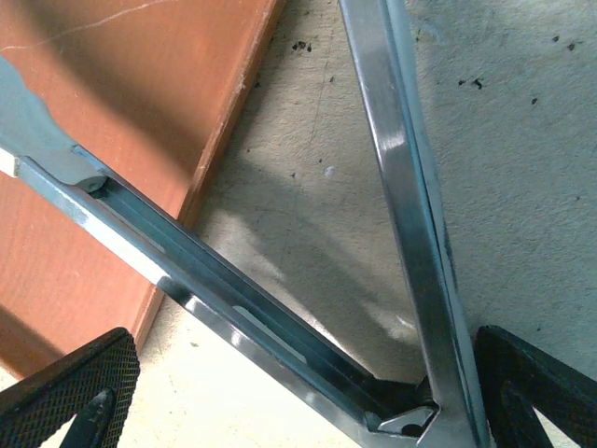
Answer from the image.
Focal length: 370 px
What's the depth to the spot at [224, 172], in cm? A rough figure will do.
about 11 cm
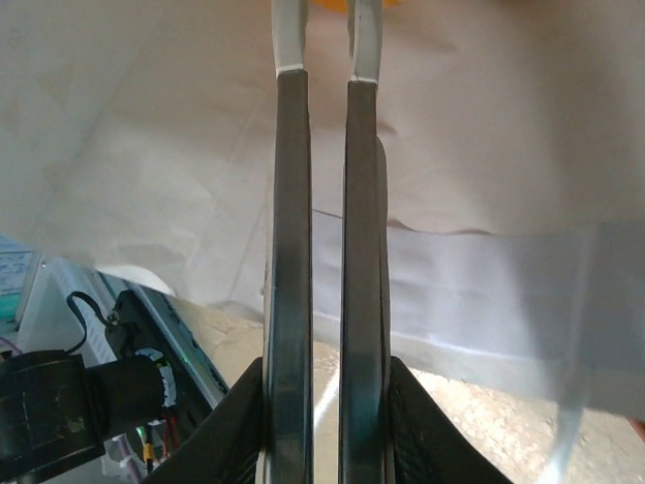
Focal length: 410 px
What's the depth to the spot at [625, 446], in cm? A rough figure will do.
about 18 cm
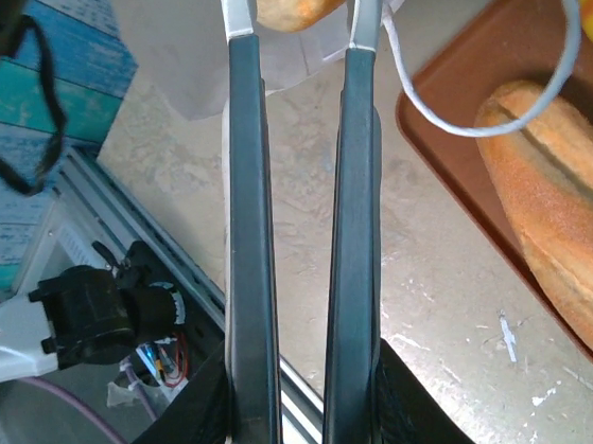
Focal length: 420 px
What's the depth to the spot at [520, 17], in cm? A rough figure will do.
about 31 cm
